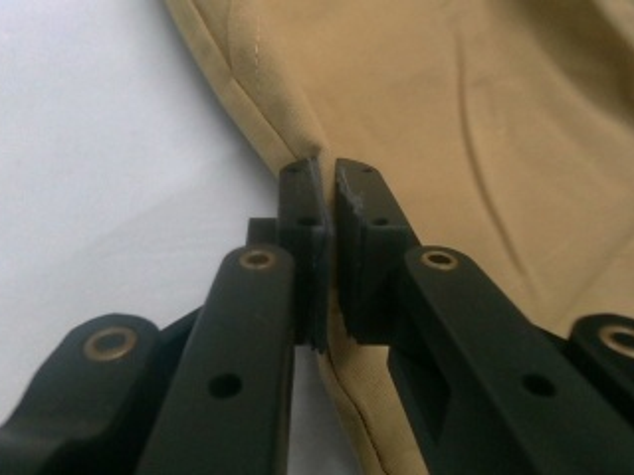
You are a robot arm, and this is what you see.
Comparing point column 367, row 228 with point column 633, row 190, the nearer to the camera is point column 367, row 228.
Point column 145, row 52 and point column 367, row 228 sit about 8.3 centimeters from each other.
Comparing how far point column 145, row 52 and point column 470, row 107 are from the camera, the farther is point column 470, row 107.
